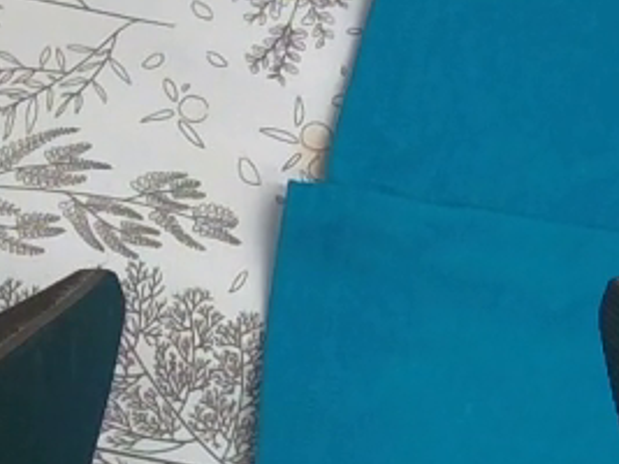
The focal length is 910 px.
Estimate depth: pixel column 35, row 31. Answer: Pixel column 35, row 31 has a depth from the camera of 258 mm.
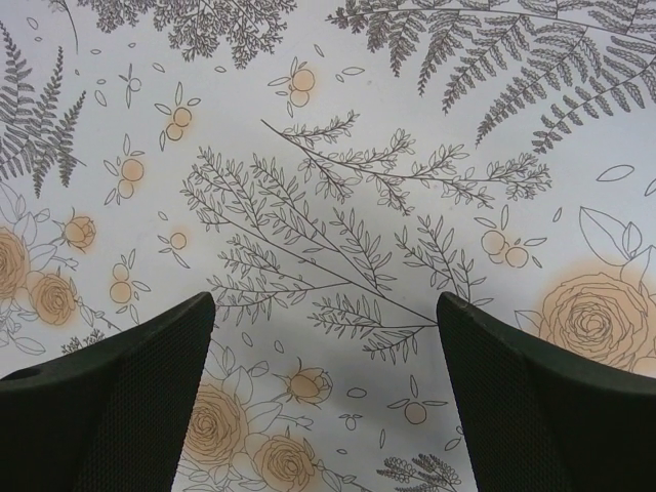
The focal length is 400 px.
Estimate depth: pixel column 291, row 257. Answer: Pixel column 291, row 257 has a depth from the camera of 178 mm.
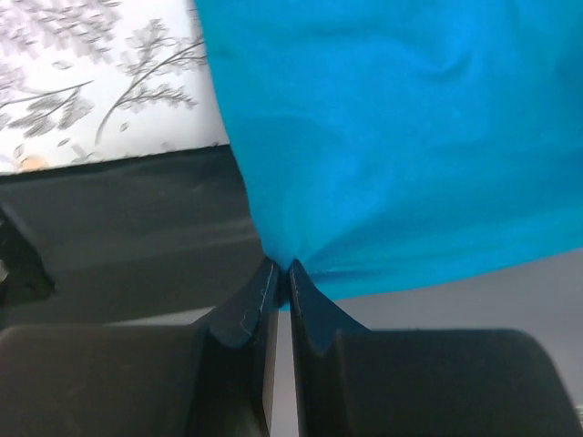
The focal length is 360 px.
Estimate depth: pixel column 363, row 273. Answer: Pixel column 363, row 273 has a depth from the camera of 197 mm.
